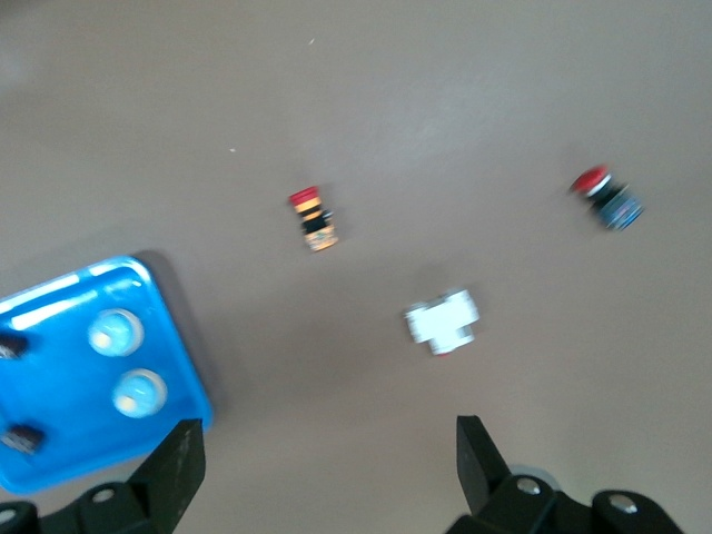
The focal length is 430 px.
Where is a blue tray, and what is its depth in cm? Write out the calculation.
Location: (56, 389)
Endpoints: (45, 284), (112, 463)
Size in pixels = √((112 - 45)² + (463 - 284)²) = 191 px
Actual size ≈ 26.8 cm
Distance = focal length · actual size / size in pixels = 430 · 26.8 / 191 = 60.3 cm
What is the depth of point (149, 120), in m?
0.549
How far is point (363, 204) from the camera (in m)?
0.557
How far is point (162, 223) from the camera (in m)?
0.570
